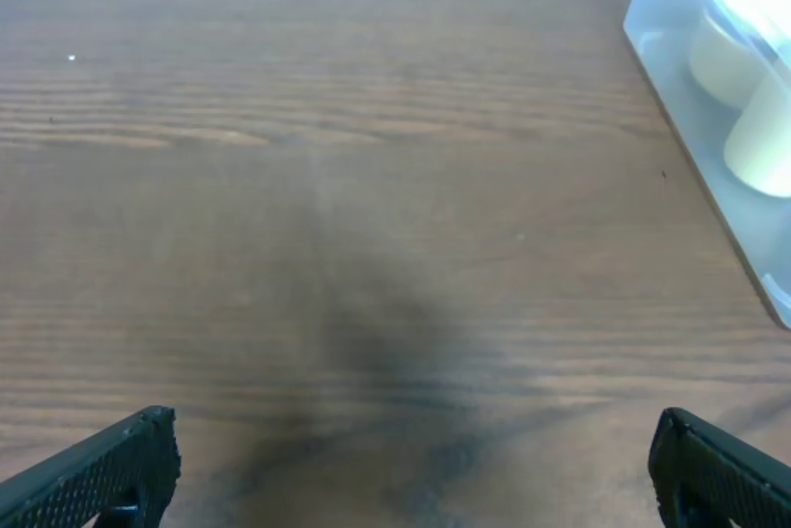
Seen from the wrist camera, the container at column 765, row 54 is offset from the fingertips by 7 inches right.
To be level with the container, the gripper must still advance 8 inches.
